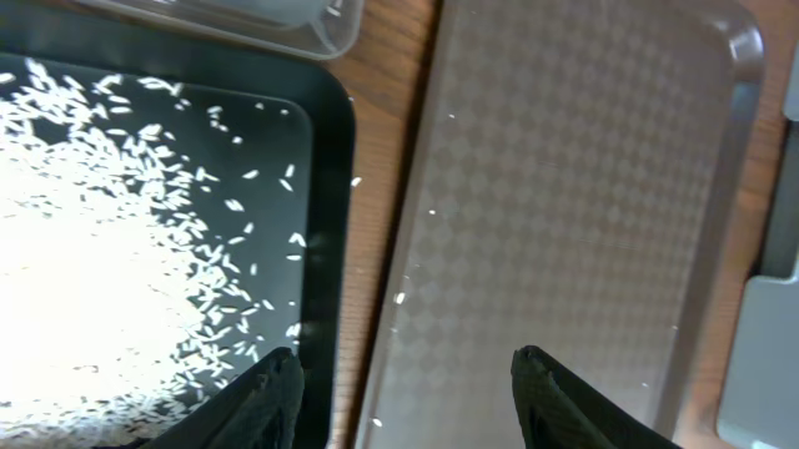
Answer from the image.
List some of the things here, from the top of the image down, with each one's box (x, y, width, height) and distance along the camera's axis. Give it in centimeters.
gray metal baking tray: [357, 0, 407, 448], 28.1 cm
black tray: [0, 1, 355, 447], 18.3 cm

